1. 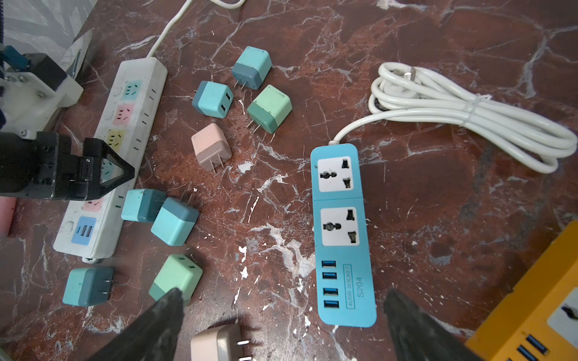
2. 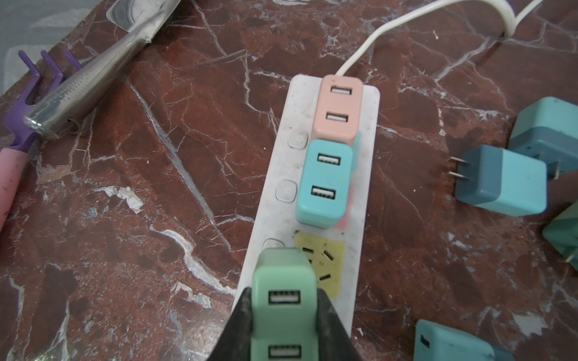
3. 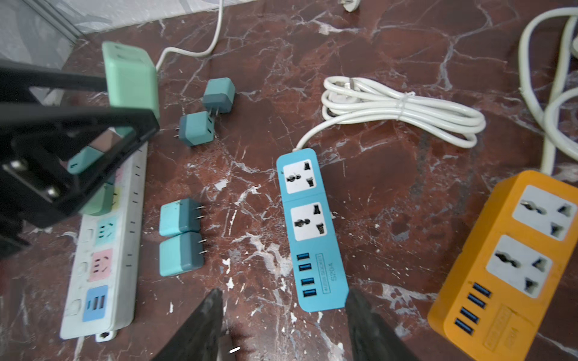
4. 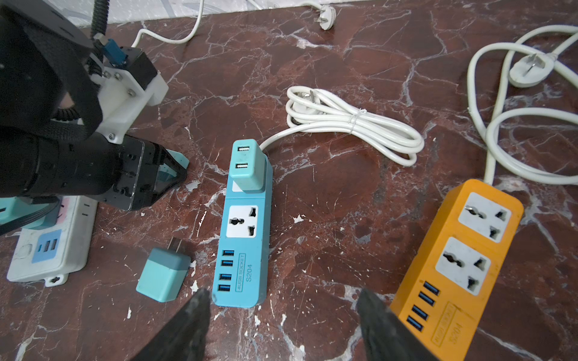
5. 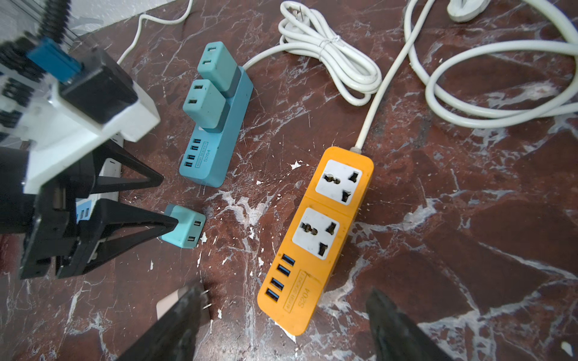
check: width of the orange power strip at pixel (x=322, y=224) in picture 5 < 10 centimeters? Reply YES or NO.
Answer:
YES
